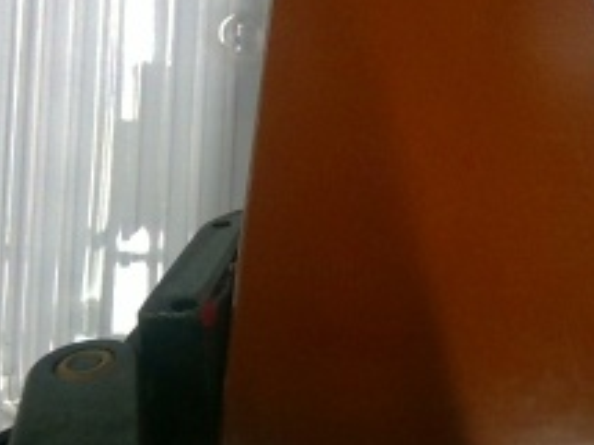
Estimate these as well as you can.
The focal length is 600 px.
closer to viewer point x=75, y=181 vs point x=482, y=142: Point x=482, y=142.
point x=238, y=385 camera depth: 7.2cm.
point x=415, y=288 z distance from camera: 7.4cm.
